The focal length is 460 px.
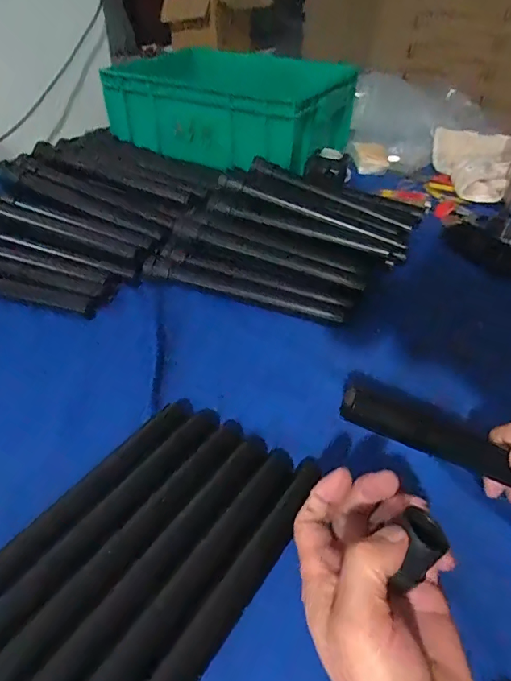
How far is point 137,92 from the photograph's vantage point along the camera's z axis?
0.835 metres

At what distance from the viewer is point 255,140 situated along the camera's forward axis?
2.579 feet

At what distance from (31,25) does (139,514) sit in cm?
119.6

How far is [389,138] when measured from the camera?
0.951 meters

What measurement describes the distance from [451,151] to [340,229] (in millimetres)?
458

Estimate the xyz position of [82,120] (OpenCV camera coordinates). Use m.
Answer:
(-0.451, -0.575, 1.195)

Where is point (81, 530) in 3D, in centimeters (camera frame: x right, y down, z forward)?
(-12.0, 13.2, 31.7)

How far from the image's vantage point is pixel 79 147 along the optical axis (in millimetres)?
703

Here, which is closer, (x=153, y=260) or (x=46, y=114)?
(x=153, y=260)

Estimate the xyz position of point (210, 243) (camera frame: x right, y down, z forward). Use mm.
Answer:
(-57, -124, 583)

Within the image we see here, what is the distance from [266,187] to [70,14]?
0.824 m

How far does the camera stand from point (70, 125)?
1195 millimetres

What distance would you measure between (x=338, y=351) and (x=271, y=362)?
0.072 metres

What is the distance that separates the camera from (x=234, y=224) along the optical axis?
23.71 inches

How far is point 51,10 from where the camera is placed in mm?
1051

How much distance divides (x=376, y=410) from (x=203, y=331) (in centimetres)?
23.5

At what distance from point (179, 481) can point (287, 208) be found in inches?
15.75

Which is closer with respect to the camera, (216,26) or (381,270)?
(381,270)

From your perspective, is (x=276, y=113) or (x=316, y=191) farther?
(x=276, y=113)

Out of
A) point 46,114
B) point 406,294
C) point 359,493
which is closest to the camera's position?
point 359,493

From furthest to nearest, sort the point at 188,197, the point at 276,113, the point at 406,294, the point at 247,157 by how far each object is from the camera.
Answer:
1. the point at 247,157
2. the point at 276,113
3. the point at 188,197
4. the point at 406,294

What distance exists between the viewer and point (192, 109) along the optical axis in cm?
79.2

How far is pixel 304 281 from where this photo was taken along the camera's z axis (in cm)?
54.3
